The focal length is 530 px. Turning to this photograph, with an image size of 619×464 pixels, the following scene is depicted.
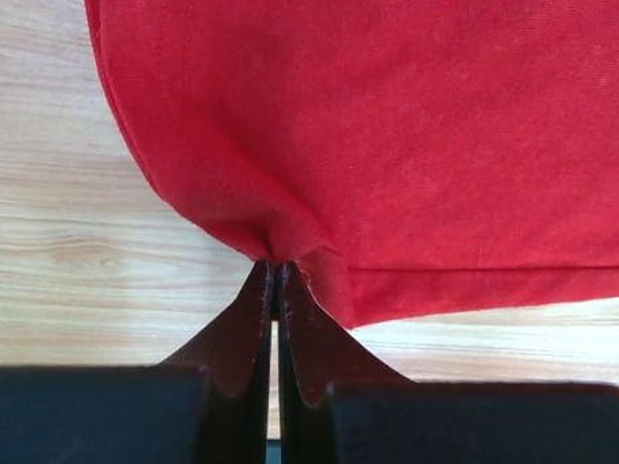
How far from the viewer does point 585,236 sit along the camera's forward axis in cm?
15.9

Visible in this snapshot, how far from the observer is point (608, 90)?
0.447ft

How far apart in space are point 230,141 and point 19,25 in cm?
5.7

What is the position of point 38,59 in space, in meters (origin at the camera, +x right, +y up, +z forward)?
(-0.066, 0.042, 0.124)

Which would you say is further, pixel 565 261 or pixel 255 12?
pixel 565 261

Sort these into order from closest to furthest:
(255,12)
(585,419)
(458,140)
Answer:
(585,419), (255,12), (458,140)

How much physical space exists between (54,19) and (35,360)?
0.381 feet

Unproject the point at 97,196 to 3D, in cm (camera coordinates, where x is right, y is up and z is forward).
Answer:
(-6.0, 1.0, 14.5)

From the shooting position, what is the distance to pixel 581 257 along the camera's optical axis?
16.4 centimetres

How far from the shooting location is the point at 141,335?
175 mm

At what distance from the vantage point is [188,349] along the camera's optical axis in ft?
0.29

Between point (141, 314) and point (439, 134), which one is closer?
point (439, 134)

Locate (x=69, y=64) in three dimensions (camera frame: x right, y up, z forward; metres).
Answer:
(-0.059, 0.041, 0.125)

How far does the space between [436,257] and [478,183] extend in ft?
0.09

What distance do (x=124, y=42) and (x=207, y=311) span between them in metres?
0.09

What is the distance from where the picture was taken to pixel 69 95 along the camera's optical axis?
0.423 feet

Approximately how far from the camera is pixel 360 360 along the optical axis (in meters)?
0.09

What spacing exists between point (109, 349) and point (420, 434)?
0.17m

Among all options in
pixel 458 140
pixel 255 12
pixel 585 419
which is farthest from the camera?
pixel 458 140

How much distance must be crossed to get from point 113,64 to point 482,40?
0.293 feet

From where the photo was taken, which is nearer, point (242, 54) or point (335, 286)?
point (242, 54)

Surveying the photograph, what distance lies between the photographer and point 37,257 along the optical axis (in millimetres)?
155

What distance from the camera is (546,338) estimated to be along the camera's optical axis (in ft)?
0.61
